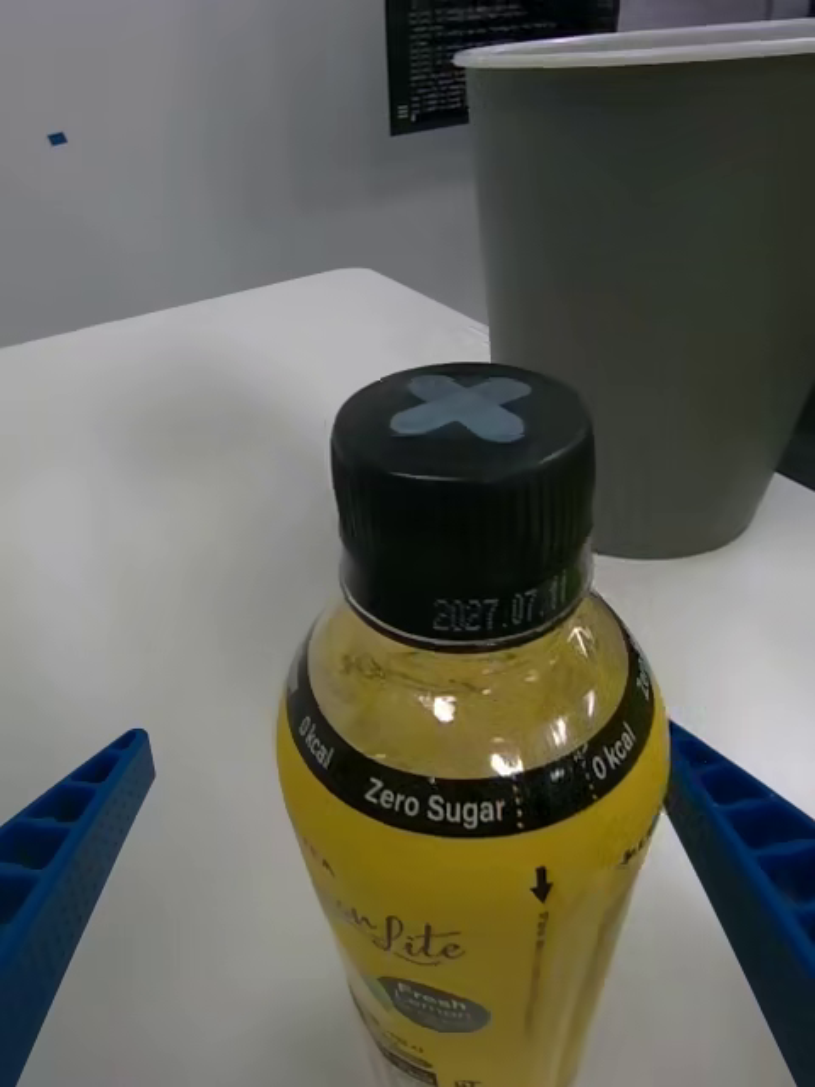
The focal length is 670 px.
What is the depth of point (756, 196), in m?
0.237
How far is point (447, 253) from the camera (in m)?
1.845
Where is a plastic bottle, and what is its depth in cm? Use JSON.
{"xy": [476, 783], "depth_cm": 8.3}
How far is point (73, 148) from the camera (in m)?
1.296
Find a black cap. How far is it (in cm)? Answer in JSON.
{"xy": [450, 500], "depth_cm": 6.8}
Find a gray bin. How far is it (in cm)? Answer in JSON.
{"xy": [661, 231], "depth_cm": 25.2}
